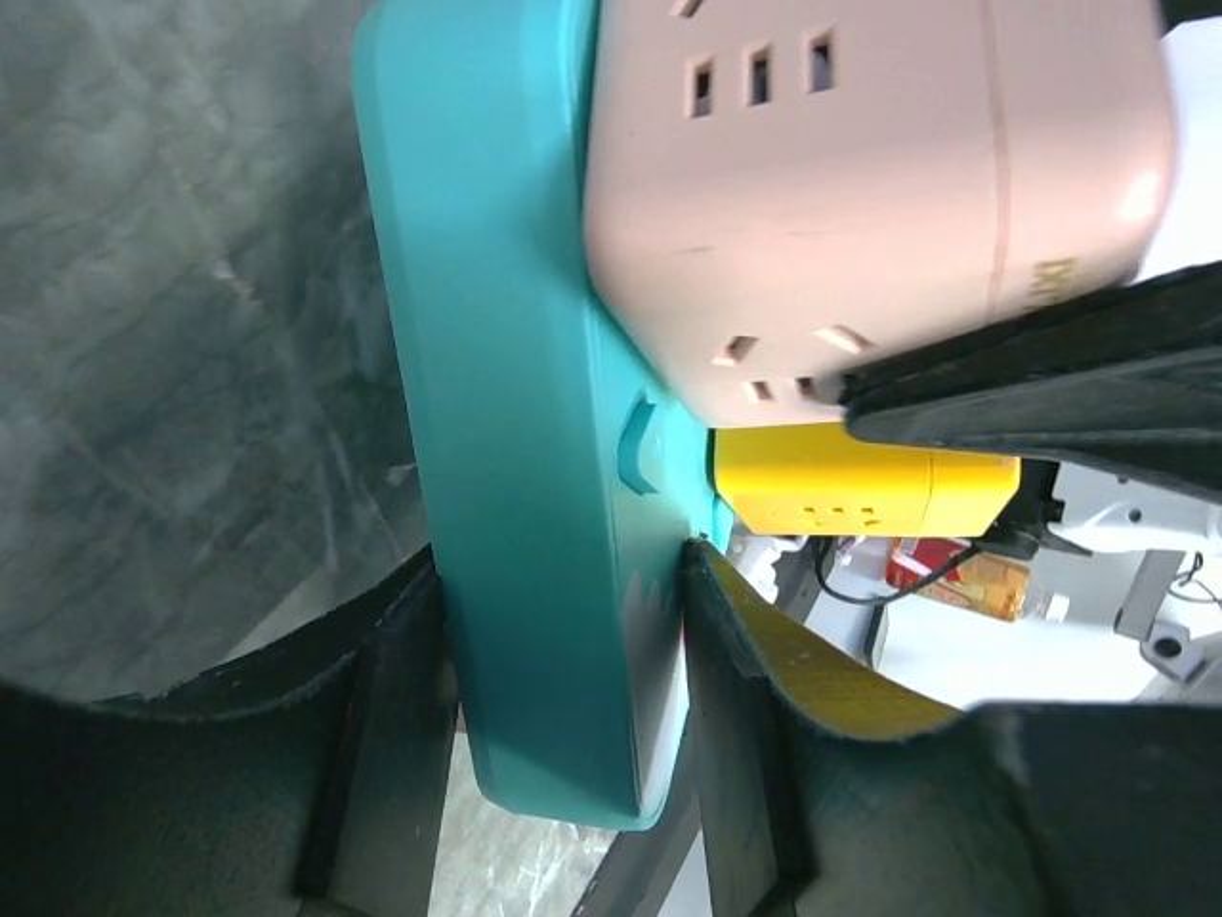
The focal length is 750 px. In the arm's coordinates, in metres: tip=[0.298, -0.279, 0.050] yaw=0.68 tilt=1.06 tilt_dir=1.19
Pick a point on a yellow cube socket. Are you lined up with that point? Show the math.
Yellow cube socket: at (791, 478)
Where the gripper would land if lowered straight down: (426, 496)
Gap right in the picture ≈ 0.040 m
Gap up in the picture ≈ 0.009 m
Picture right, in the arm's axes = (cos(yaw), sin(yaw)) = (cos(0.68), sin(0.68)) = (0.778, 0.629)
Picture up, in the arm's axes = (-sin(yaw), cos(yaw)) = (-0.629, 0.778)
Move = gap right * picture right + gap up * picture up = 0.040 * (0.778, 0.629) + 0.009 * (-0.629, 0.778) = (0.025, 0.032) m
Target = tip + move = (0.298, -0.279) + (0.025, 0.032) = (0.323, -0.247) m
Length of the move = sqrt(0.025^2 + 0.032^2) = 0.041 m
Lined up (within 0.02 m)? 0.041 >= 0.02, so no
